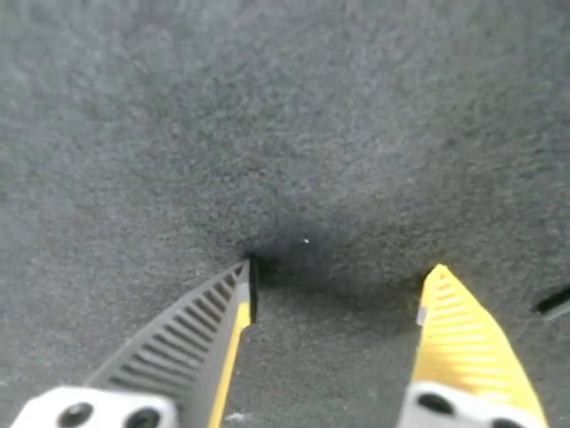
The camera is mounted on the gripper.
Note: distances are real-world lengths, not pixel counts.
Straight-line distance, the spot at (x=262, y=300) to the spot at (x=483, y=113)?
=> 139 millimetres
The spot at (x=346, y=20) is how far from the spot at (x=75, y=233)?
=> 161 millimetres
Could you work out the distance between the spot at (x=148, y=121) and the spot at (x=126, y=314)?
=> 130 millimetres
How far is the spot at (x=346, y=20) from me, looking through this camera?
=> 134 millimetres
Estimate the camera's range to the spot at (x=75, y=233).
=> 205 millimetres
What is the distance between the camera and the spot at (x=126, y=314)?
=> 242 millimetres
